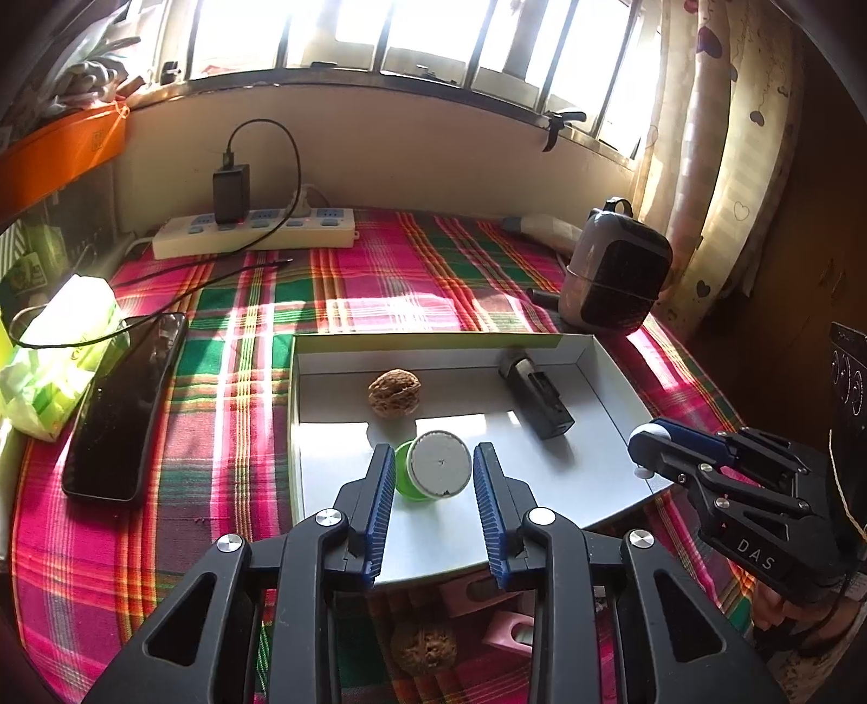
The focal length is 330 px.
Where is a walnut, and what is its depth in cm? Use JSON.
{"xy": [393, 397], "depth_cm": 19.3}
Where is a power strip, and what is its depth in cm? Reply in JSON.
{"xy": [188, 235], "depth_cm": 28.3}
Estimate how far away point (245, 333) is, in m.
0.232
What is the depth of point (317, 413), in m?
0.196
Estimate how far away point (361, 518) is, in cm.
7.8
